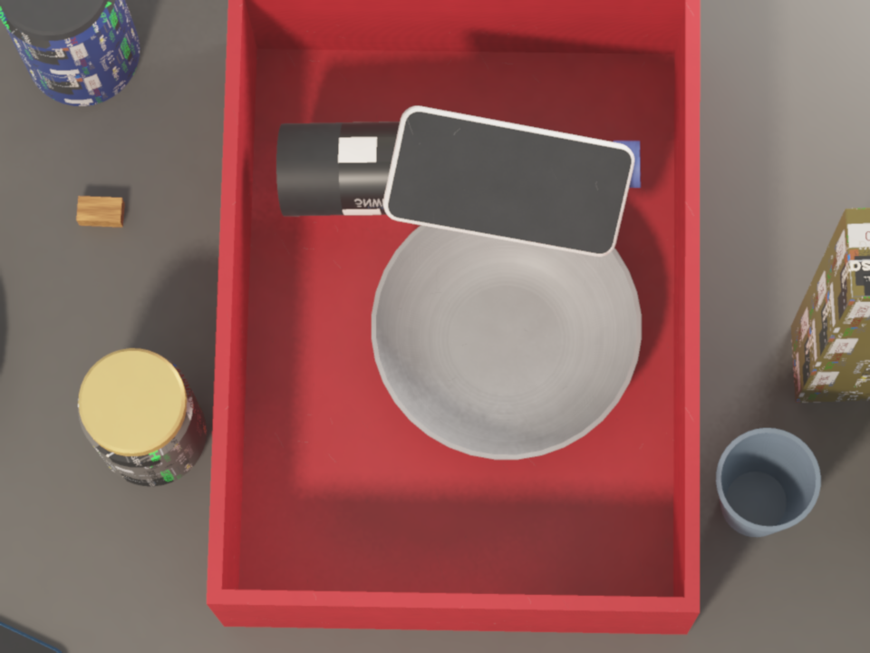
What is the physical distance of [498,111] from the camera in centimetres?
197.0

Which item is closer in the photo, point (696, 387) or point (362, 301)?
point (696, 387)

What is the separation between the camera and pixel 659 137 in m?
1.96

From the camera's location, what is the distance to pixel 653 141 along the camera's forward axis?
6.441 feet

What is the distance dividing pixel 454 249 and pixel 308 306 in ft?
0.34

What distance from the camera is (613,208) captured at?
1.86 m

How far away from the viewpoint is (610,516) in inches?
75.18

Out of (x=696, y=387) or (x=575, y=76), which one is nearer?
(x=696, y=387)

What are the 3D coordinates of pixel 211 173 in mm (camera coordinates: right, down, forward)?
(-150, -103, 1968)

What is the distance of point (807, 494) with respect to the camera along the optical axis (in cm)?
184.3

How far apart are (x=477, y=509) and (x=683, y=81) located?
30.8 cm

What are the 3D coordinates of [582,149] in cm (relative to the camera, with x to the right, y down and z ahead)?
(9.3, -11.2, 184.9)

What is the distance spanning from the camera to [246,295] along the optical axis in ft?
6.34

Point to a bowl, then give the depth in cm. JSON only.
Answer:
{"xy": [504, 340], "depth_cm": 193.2}

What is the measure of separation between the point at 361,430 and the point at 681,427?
0.22 m

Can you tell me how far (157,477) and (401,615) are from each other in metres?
0.19

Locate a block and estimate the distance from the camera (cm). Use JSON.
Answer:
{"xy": [100, 211], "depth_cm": 194.8}

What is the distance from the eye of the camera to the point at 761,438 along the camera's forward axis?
1840 millimetres
